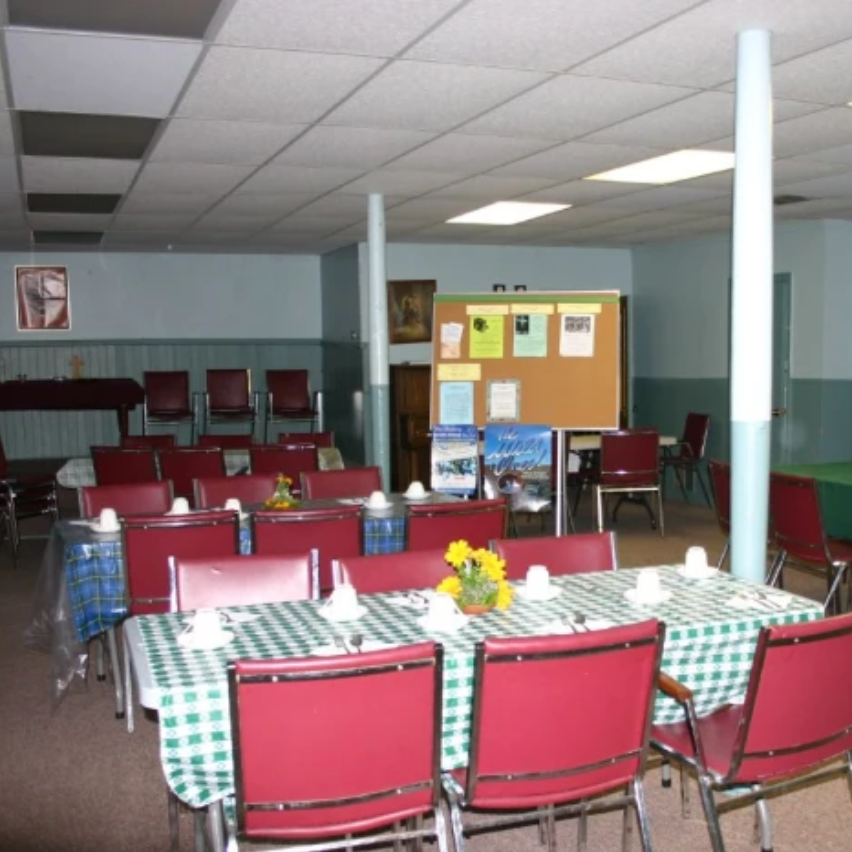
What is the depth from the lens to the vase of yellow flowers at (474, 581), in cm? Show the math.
Opposite edges: (436, 588), (513, 589)
Physical size parallel to the image plane ~ 23.4 cm
Apparent size = sqrt((513 - 436)**2 + (589 - 588)**2) = 77 px
Focal length ~ 1100 px
Distance from the camera = focal length * physical size / apparent size = 1100 * 23.4 / 77 = 334.3 cm
